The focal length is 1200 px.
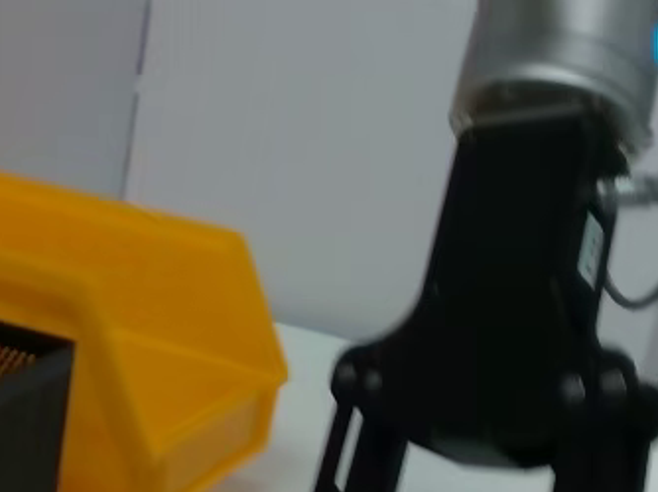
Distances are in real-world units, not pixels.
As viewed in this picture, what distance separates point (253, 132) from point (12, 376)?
54.6 cm

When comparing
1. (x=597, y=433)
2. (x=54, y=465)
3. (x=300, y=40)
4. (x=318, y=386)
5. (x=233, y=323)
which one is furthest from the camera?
(x=300, y=40)

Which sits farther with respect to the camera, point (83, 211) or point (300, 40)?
point (300, 40)

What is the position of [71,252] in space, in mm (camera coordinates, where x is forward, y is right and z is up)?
(571, -123, -3)

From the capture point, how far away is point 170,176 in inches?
35.23

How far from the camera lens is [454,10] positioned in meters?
0.830

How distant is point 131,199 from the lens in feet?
2.972

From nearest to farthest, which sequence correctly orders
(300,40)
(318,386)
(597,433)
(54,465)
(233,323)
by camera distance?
(597,433), (54,465), (233,323), (318,386), (300,40)

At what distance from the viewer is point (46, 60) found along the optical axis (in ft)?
2.477

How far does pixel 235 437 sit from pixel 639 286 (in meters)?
0.414

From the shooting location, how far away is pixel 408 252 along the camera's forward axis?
86.6cm

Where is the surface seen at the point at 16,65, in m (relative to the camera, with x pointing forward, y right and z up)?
(0.723, -0.188, 0.109)

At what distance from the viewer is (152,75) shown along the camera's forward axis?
0.884 metres

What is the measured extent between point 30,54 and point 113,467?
37.5cm

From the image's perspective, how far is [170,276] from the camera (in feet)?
1.825

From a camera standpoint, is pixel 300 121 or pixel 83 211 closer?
pixel 83 211

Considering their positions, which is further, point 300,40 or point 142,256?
point 300,40

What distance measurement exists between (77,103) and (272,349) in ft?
1.075

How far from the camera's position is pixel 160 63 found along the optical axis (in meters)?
0.882

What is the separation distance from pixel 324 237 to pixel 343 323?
6.6 centimetres

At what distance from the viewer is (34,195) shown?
575 mm

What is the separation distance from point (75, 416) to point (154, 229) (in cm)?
13.9

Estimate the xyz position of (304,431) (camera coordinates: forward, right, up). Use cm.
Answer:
(65.7, -1.3, -10.3)
